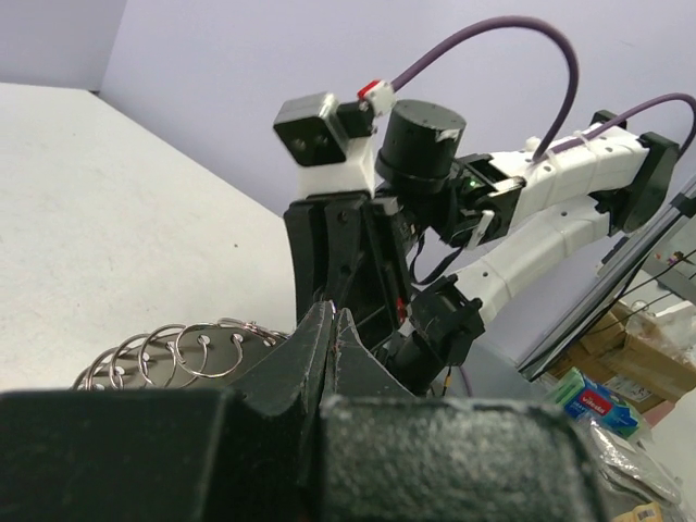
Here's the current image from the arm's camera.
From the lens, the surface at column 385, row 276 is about 27.7 cm away.
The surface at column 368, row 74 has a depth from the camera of 75.5 cm.
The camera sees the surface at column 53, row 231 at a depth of 46.3 cm.
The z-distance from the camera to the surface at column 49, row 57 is 73.2 cm.
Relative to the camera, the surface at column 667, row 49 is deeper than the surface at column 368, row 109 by 38.4 cm.
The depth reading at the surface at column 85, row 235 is 48.6 cm.
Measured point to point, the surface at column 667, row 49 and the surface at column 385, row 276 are 68.0 cm apart.
